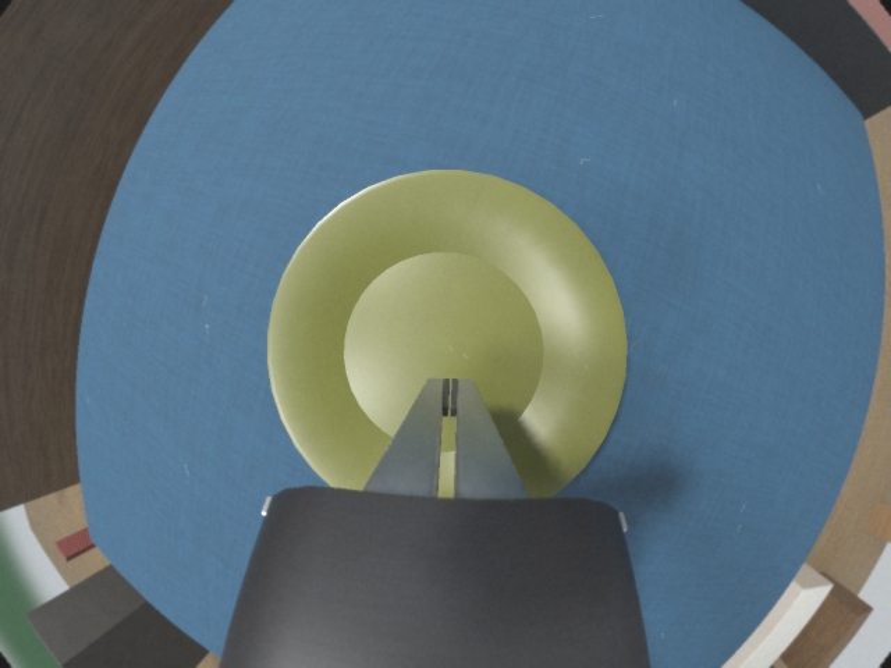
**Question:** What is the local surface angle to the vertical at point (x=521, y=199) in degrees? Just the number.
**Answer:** 71

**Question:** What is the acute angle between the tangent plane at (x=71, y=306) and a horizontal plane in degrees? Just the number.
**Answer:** 90

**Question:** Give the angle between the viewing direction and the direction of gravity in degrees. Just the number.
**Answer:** 5

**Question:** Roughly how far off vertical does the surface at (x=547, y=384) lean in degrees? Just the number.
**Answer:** 66

